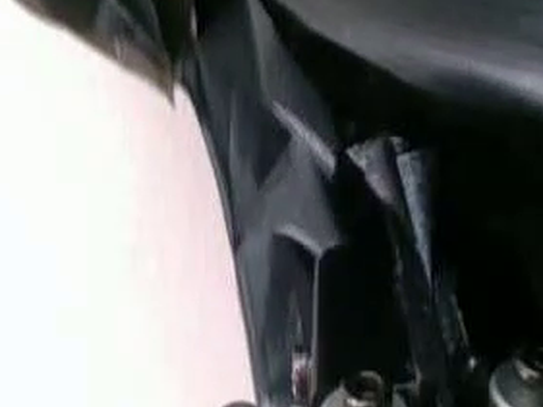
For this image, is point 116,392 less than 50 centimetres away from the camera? Yes.
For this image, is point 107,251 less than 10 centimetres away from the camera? No.
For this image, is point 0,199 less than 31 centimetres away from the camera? Yes.
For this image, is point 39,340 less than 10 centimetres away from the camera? No.
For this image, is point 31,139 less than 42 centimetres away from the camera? Yes.
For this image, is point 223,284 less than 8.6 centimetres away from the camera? No.
